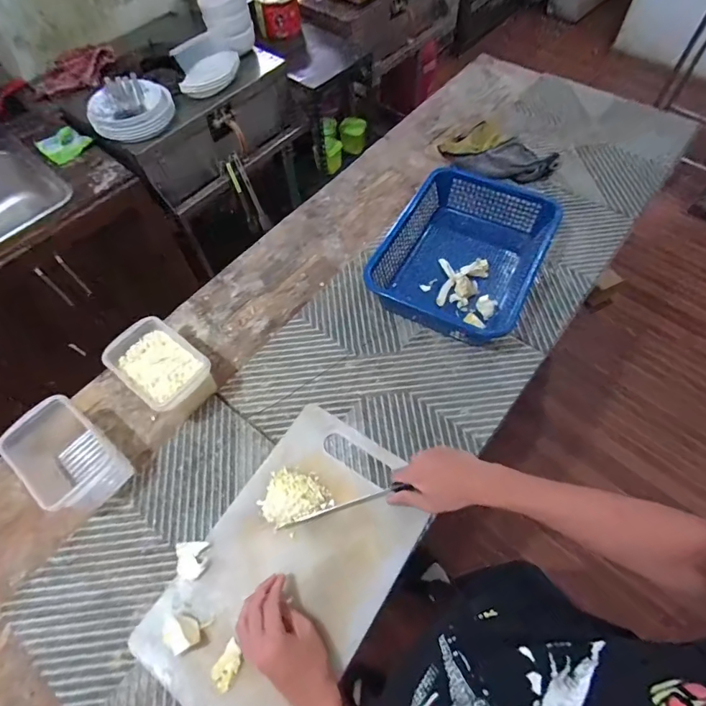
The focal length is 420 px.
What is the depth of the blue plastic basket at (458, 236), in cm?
76.5
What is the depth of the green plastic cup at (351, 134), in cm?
167.4
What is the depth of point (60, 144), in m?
1.172
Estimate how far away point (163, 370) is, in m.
0.634
